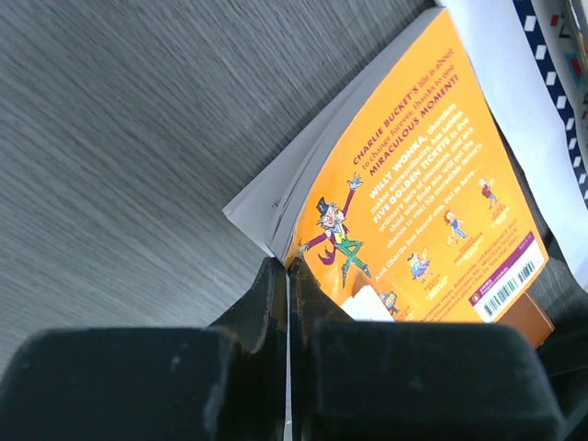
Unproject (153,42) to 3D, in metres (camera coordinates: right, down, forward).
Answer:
(-0.050, -0.064, 0.127)

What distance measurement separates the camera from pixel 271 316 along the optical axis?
0.283 ft

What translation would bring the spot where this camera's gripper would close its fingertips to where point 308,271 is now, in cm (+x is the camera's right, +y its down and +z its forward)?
(0.8, -0.1, -2.1)

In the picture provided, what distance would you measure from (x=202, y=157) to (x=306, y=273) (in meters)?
0.07

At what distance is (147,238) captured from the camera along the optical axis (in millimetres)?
151

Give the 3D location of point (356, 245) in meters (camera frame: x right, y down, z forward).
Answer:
(0.030, 0.011, 0.175)

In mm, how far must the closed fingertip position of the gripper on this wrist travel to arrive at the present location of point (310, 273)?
25

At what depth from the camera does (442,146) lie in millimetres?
179

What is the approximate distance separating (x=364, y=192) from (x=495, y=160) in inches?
3.36

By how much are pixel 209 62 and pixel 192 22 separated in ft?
0.05

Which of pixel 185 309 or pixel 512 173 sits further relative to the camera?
pixel 512 173

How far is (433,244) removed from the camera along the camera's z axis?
7.75 inches

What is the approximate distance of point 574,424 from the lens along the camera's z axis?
26.4 centimetres

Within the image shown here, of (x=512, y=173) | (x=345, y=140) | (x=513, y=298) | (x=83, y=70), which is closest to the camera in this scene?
(x=83, y=70)

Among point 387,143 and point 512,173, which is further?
point 512,173

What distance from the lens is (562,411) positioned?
26.6cm

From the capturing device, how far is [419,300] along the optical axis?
8.06 inches

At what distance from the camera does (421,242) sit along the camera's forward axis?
19.2cm

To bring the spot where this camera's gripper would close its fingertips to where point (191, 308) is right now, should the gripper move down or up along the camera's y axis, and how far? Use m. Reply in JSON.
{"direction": "down", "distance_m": 0.023}

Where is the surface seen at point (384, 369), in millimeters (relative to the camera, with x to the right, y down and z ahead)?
(8, 13, 32)

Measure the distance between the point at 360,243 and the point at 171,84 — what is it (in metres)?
0.11

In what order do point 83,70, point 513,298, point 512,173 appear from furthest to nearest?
point 513,298 → point 512,173 → point 83,70

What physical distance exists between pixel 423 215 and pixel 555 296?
197 mm

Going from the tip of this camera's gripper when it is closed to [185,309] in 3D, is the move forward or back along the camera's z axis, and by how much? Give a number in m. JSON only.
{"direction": "forward", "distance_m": 0.021}

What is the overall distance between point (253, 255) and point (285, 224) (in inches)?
0.98

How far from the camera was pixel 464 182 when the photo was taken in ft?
0.63

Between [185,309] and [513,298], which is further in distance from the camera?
[513,298]
